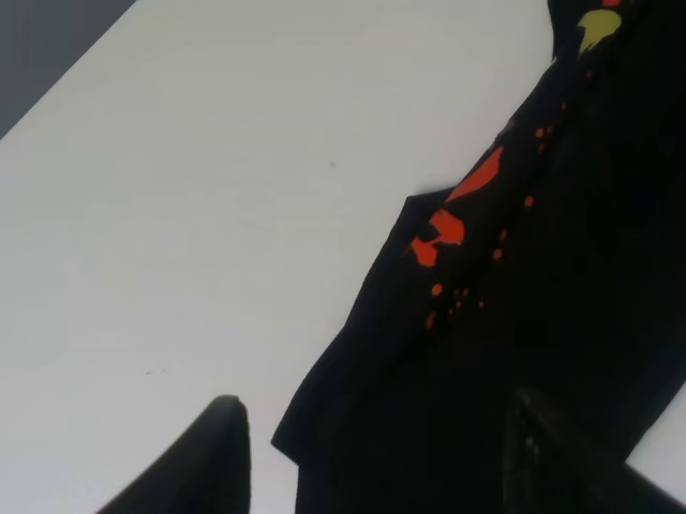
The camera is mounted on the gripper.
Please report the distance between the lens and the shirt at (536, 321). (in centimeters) 29.6 centimeters
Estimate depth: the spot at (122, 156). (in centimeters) 38.2 centimeters
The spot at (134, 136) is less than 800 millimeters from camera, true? Yes
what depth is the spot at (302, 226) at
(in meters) 0.348 meters
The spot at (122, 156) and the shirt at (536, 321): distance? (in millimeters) 248 millimeters
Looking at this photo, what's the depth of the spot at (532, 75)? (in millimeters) 342 millimeters
